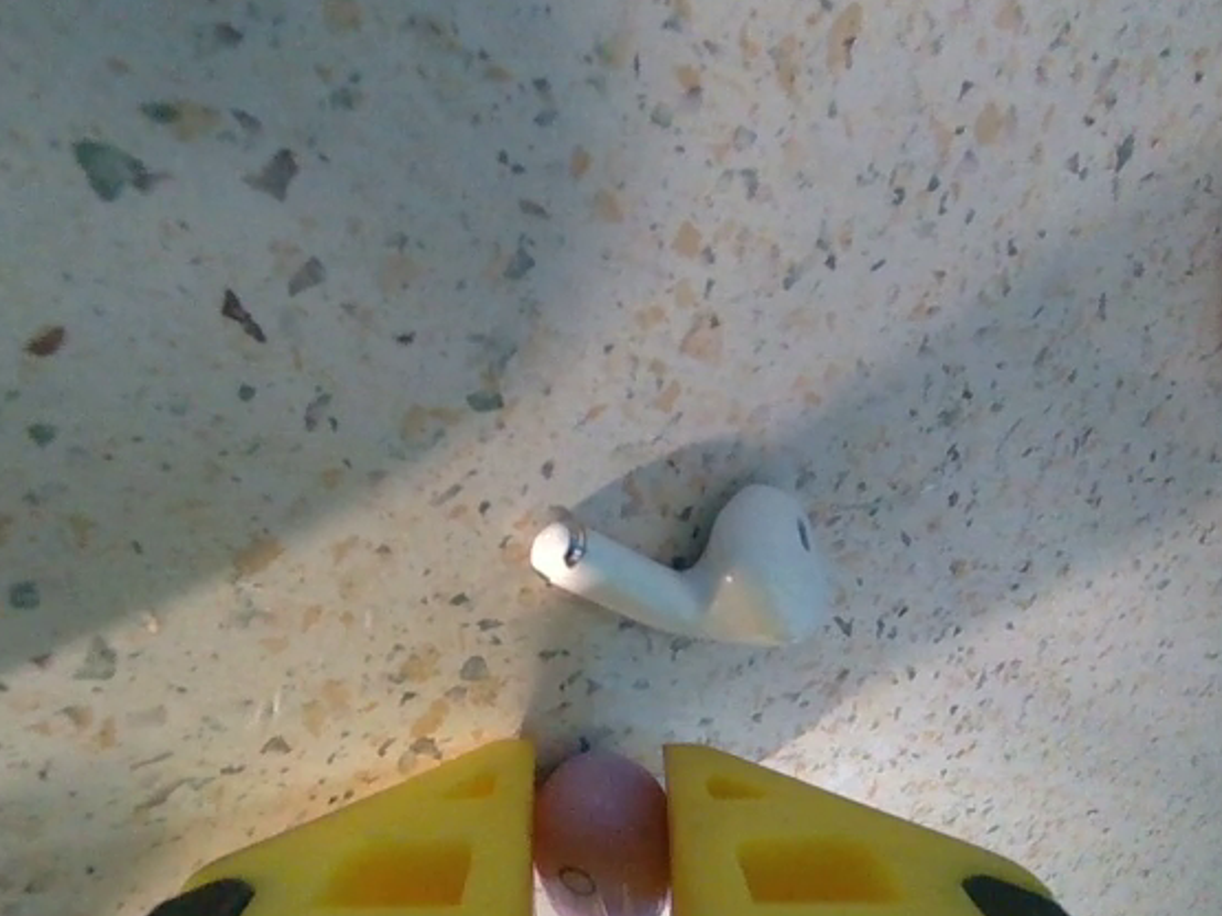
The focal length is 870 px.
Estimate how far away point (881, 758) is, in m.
0.135
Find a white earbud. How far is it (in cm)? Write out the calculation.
Location: (758, 582)
Opposite edges: (533, 564), (824, 564)
Span in the image = 824 − 533 = 291 px
Physical span ≈ 3.0 cm
Distance = focal length × physical span ÷ span in the image = 870 × 3.0 ÷ 291 = 9.0 cm
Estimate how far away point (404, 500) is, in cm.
7.3
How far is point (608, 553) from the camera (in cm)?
8.3
